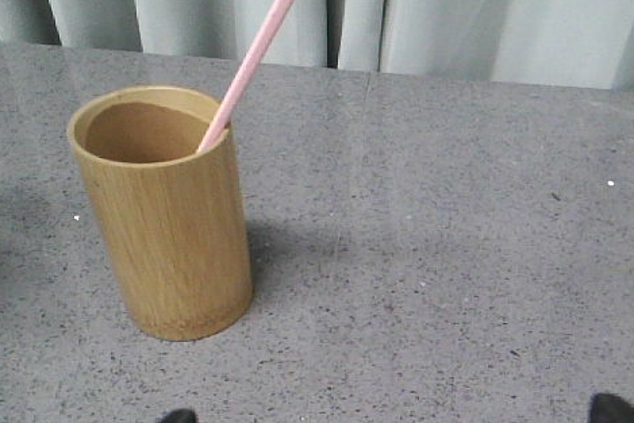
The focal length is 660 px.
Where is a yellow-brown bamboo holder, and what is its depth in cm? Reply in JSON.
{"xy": [166, 203], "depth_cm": 33.2}
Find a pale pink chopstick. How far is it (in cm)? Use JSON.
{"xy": [226, 108], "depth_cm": 33.8}
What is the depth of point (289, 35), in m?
0.660
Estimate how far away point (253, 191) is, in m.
0.521
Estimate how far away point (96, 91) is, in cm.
61.6
